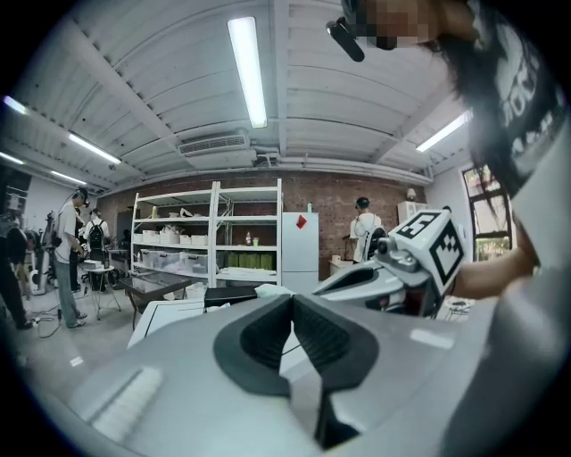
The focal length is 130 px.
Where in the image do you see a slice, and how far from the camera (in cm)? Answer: I can't answer that: there isn't a slice in the photo.
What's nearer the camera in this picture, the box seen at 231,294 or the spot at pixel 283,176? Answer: the box seen at 231,294
